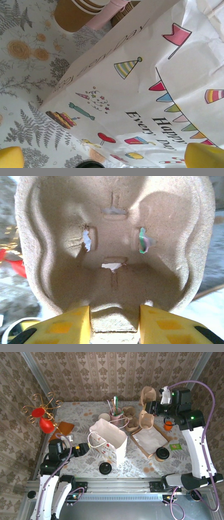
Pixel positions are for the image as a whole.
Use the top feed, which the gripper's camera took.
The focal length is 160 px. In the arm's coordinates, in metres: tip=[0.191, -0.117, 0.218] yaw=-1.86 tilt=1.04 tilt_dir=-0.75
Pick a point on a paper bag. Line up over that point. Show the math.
Paper bag: pixel (199, 43)
Going straight down, the gripper lands at: (20, 162)
Gap right in the image ≈ 0.043 m
Gap up in the image ≈ 0.068 m
Image right, in the arm's axes = (cos(yaw), sin(yaw)) = (cos(-1.86), sin(-1.86)) = (-0.285, -0.958)
Image up, in the arm's axes = (-sin(yaw), cos(yaw)) = (0.958, -0.285)
Move = gap right × image right + gap up × image up = 0.043 × (-0.285, -0.958) + 0.068 × (0.958, -0.285) = (0.053, -0.061) m
Goal = tip + move = (0.191, -0.117) + (0.053, -0.061) = (0.244, -0.178) m
Distance to move = √(0.053² + (-0.061)²) = 0.081 m
Lined up already (within 0.02 m)? 0.081 ≥ 0.02, so no
